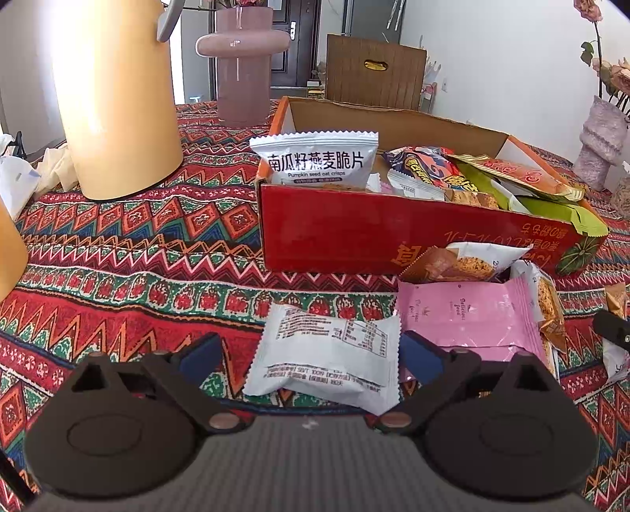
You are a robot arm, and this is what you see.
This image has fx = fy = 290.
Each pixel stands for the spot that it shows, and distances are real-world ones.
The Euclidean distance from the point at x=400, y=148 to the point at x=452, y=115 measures 62 inches.
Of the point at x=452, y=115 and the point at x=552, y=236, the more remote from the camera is the point at x=452, y=115.
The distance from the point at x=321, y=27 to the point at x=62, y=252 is 187 inches.
